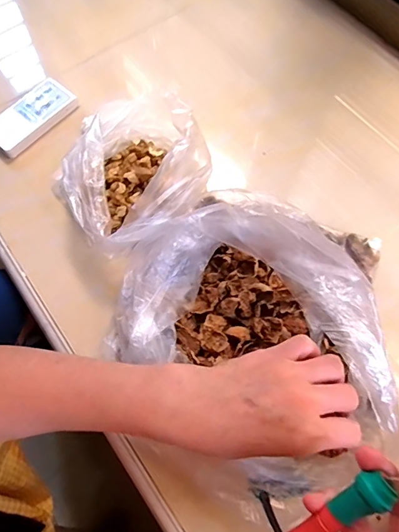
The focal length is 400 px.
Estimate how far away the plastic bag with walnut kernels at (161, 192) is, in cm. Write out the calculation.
Endpoints: (68, 210), (197, 125)
Real size ≈ 15.5 cm
Apparent size = √((197 − 68)² + (210 − 125)²) = 154 px
Distance = focal length × real size ÷ apparent size = 400 × 15.5 ÷ 154 = 40.3 cm
